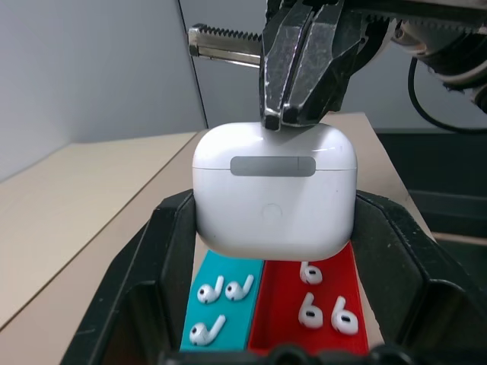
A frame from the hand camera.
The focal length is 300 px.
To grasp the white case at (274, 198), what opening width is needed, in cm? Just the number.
5.0

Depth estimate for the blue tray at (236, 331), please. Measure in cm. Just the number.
21.9

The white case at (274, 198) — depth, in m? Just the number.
0.090

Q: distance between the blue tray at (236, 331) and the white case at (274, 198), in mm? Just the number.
166

